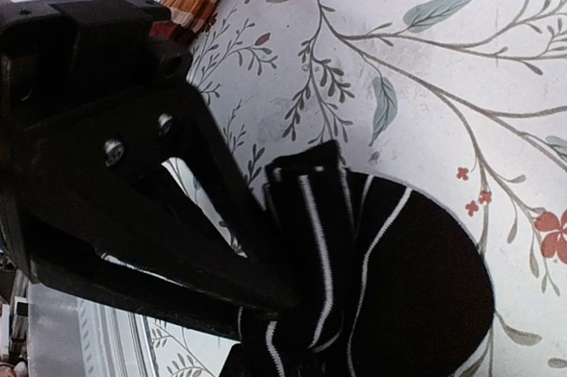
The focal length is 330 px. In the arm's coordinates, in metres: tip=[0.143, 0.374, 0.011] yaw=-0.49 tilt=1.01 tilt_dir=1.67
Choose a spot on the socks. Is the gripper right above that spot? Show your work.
Socks: at (401, 297)
Going straight down, the gripper lands at: (272, 356)
Offset right in the picture ≈ 0.038 m
Offset up in the picture ≈ 0.017 m
Picture right, in the arm's axes = (cos(yaw), sin(yaw)) = (cos(-0.49), sin(-0.49)) = (0.882, -0.471)
Picture up, in the arm's axes = (-sin(yaw), cos(yaw)) = (0.471, 0.882)
Move = offset right × picture right + offset up × picture up = 0.038 × (0.882, -0.471) + 0.017 × (0.471, 0.882) = (0.042, -0.003) m
New position = tip + move = (0.143, 0.374) + (0.042, -0.003) = (0.185, 0.371) m
Distance to move = √(0.042² + (-0.003)²) = 0.042 m
Lined up (within 0.02 m)? 0.042 ≥ 0.02, so no
